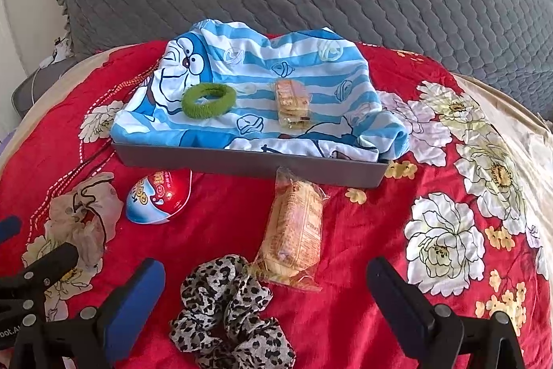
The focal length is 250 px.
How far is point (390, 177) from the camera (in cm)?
23.3
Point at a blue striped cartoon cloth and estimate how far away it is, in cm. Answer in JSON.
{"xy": [269, 101], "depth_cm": 31.7}
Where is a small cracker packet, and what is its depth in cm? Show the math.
Position in the image: (291, 104)
Edge pixels: (277, 106), (309, 103)
Size in pixels = sqrt((309 - 277)^2 + (106 - 103)^2) = 32 px
Real size ≈ 3.7 cm
Distance = focal length * real size / size in pixels = 250 * 3.7 / 32 = 28.9 cm
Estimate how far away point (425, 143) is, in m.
0.261
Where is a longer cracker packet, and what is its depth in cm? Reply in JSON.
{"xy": [293, 233], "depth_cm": 17.0}
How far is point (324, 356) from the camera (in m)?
0.142
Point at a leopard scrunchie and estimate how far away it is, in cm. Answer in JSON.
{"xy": [232, 323], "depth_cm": 15.1}
